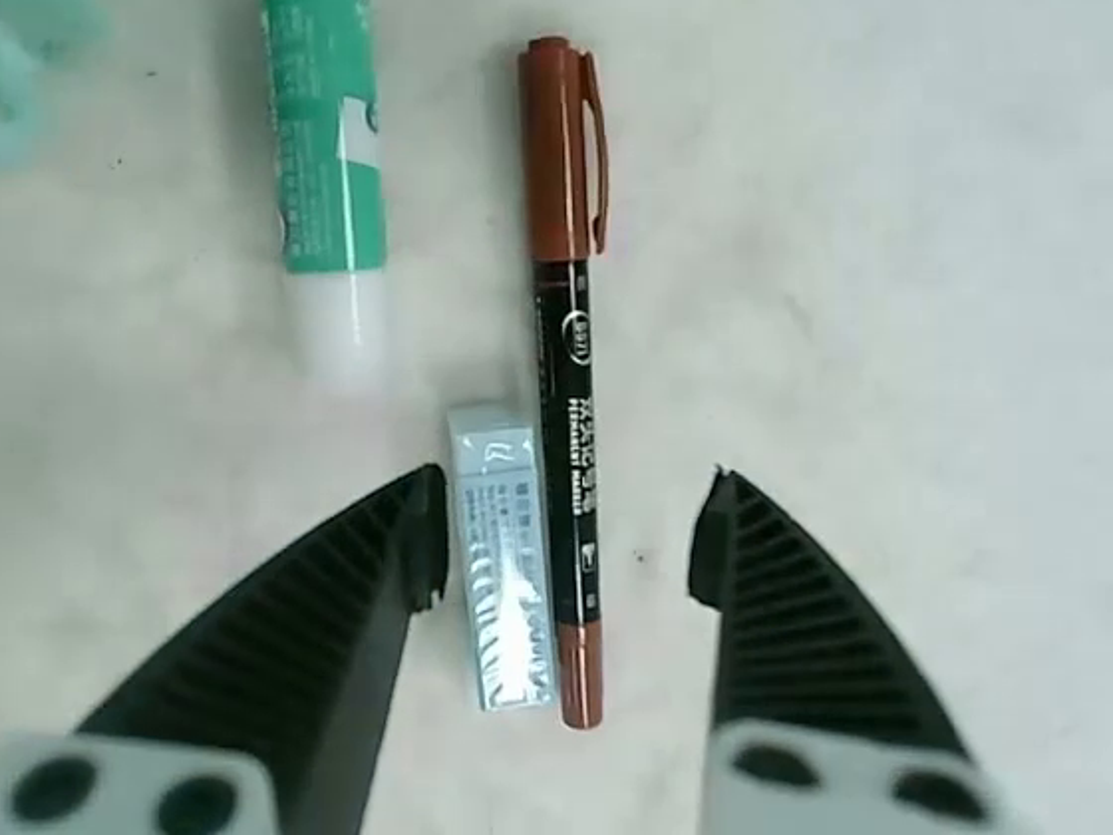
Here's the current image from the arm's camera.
**Question:** need width of the small eraser
**Answer:** About 16 mm.

**Question:** What is the length of the small eraser at its widest or tallest, whichever is longer?
**Answer:** About 61 mm.

**Question:** Can you estimate how far the green-and-white glue stick @ (318, 179) is from the small eraser @ (495, 565)?
**Answer:** About 81 mm.

